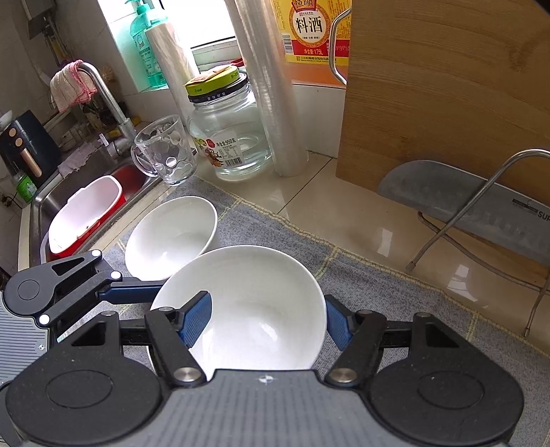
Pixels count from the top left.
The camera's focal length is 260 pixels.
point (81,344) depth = 6.0 centimetres.
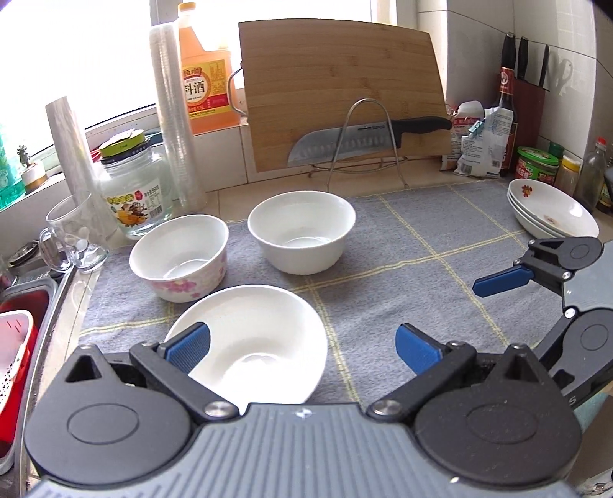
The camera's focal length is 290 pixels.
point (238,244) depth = 34.0 centimetres.
